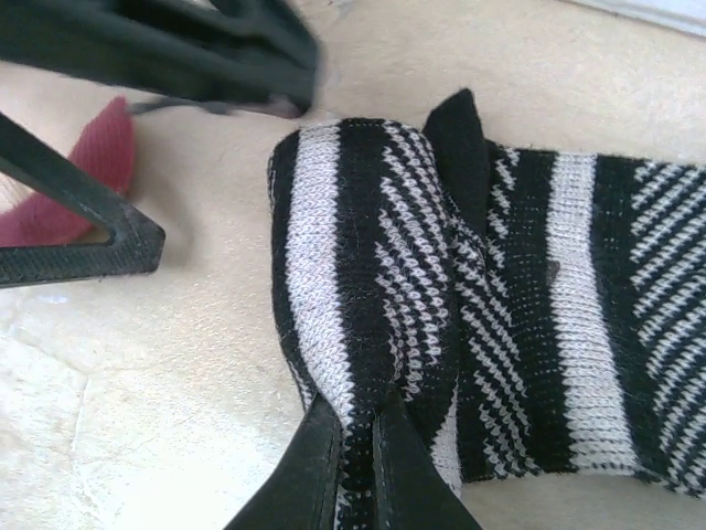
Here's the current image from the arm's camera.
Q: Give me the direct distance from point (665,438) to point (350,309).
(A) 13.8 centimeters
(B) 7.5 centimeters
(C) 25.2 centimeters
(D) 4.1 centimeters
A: (B) 7.5 centimeters
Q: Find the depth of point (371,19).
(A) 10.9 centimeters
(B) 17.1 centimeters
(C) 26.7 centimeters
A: (B) 17.1 centimeters
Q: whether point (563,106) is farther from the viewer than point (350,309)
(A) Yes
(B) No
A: (A) Yes
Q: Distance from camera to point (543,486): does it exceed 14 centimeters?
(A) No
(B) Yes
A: (A) No
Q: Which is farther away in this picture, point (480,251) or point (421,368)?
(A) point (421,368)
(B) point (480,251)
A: (B) point (480,251)
